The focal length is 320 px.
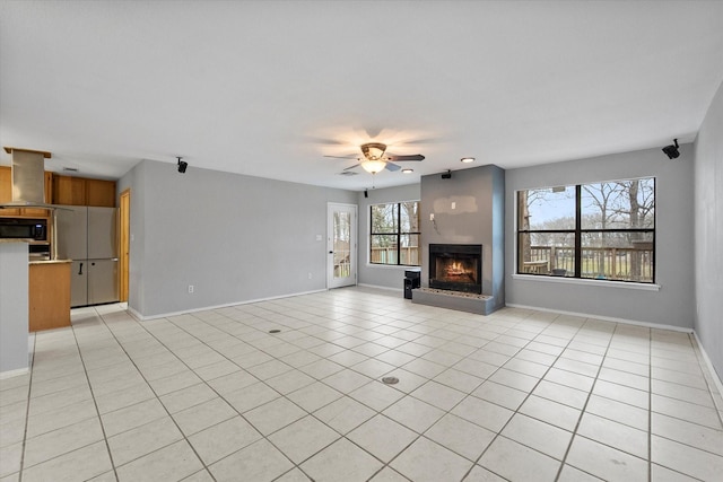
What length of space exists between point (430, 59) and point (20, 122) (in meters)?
4.18

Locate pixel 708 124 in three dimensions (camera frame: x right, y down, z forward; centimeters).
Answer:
(335, -112, 306)

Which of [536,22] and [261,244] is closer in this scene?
[536,22]

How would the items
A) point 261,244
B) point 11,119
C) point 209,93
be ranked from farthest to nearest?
point 261,244, point 11,119, point 209,93

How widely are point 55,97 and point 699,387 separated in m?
6.05

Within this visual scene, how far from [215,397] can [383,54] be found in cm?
288

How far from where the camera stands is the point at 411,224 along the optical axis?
302 inches

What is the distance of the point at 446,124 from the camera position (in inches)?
135

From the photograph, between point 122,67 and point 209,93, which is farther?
point 209,93

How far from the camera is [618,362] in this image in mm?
3215

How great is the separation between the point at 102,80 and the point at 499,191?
5477mm

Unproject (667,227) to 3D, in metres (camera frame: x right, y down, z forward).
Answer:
(4.15, -0.18, 4.30)

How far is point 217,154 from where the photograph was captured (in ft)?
15.2

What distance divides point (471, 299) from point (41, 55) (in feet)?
18.2

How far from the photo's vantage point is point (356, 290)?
7.58 m

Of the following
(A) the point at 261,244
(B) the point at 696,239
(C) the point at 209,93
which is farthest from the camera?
(A) the point at 261,244

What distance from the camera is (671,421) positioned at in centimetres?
222

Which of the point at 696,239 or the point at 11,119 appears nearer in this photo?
the point at 11,119

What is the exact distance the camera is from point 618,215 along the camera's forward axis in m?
4.81

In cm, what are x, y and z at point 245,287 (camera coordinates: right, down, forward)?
(-223, 89, 612)

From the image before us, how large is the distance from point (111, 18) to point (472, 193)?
516cm

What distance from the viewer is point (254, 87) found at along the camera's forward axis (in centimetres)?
260

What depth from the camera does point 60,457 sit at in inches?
73.9
